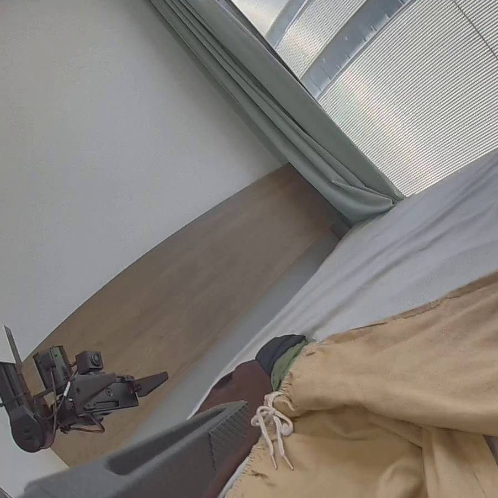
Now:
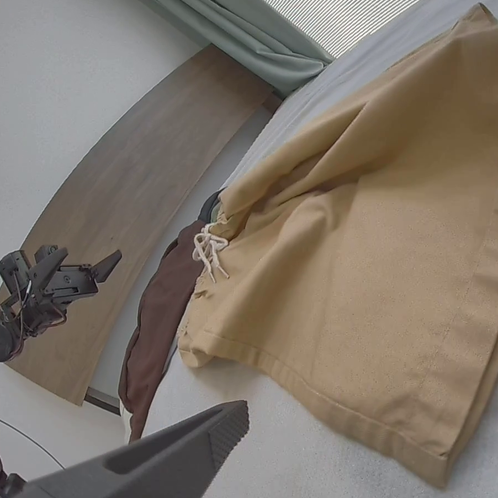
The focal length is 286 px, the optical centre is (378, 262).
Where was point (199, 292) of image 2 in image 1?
[255, 471]
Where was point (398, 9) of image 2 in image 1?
[467, 155]
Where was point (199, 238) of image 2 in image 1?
[262, 409]
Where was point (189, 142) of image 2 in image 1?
[255, 257]
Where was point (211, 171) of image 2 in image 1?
[271, 291]
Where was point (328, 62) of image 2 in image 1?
[397, 200]
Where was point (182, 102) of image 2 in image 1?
[255, 216]
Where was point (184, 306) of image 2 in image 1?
[233, 466]
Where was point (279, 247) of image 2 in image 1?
out of view
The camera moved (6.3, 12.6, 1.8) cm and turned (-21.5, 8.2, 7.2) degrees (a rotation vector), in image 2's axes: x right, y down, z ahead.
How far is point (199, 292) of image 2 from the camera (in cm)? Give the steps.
Match in image 1: (255, 471)
Lens distortion: too large to triangulate
Depth ~ 34.5 cm
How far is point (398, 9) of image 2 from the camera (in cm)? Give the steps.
Match in image 1: (467, 155)
Lens distortion: too large to triangulate
Depth ~ 89.5 cm
